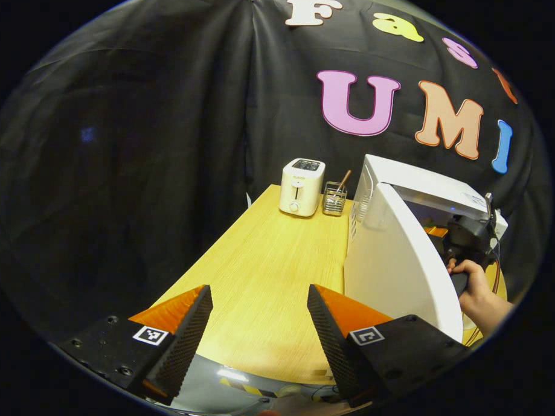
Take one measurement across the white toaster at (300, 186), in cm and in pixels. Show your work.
True span ≈ 13.1 cm
Edge pixels: (281, 184), (320, 190)
Apparent span = √((320 - 281)² + (190 - 184)²) = 39 px
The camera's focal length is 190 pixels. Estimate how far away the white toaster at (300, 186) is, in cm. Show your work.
Depth = focal length · true span / apparent span = 190 · 13.1 / 39 = 63.8 cm
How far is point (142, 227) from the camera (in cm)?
45.8
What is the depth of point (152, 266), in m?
0.51
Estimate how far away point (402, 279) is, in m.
0.16
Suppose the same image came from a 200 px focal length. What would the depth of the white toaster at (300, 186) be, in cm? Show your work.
Depth = focal length · true span / apparent span = 200 · 13.1 / 39 = 67.2 cm
